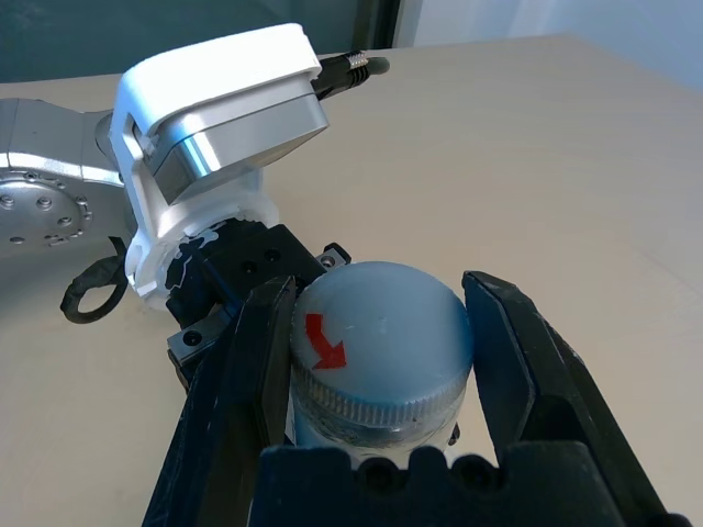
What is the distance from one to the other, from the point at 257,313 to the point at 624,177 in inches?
21.93

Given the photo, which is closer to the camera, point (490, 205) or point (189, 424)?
point (189, 424)

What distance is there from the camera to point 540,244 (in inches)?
16.04

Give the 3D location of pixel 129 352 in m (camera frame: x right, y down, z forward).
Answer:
(-0.142, 0.059, 0.281)

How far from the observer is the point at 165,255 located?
7.27 inches

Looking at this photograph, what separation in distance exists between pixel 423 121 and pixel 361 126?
0.088m

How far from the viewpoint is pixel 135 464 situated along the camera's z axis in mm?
233

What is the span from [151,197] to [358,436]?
0.395 feet

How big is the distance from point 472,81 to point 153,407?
2.131 ft

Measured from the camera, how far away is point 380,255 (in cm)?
37.6

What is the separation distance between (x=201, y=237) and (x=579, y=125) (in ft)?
1.982

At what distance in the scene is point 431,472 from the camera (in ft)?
0.198

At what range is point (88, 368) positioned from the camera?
269 millimetres

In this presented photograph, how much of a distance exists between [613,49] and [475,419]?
91.7 cm

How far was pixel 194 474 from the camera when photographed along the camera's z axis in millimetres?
66

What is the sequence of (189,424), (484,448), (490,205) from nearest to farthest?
(189,424)
(484,448)
(490,205)

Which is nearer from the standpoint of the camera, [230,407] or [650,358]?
[230,407]

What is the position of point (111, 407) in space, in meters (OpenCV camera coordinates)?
(-0.139, 0.086, 0.254)

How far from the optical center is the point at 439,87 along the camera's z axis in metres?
0.655

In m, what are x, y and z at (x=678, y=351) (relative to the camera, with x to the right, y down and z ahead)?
(0.257, 0.069, 0.331)

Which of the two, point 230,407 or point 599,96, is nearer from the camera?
point 230,407

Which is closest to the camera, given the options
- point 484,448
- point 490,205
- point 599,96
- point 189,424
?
point 189,424

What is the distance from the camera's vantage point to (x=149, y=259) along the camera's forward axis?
0.182 metres
